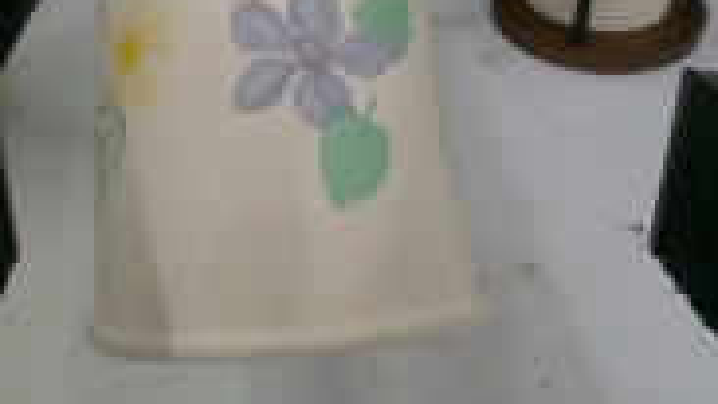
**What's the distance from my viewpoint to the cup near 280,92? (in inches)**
Approx. 4.6 inches

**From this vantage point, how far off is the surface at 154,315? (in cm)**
Approx. 11.9 centimetres

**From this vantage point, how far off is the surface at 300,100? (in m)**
Approx. 0.117 metres

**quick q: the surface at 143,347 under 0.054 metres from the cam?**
Nope

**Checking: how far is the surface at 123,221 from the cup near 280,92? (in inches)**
Approx. 1.2 inches

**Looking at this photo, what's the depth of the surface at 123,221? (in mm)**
Approx. 124 millimetres

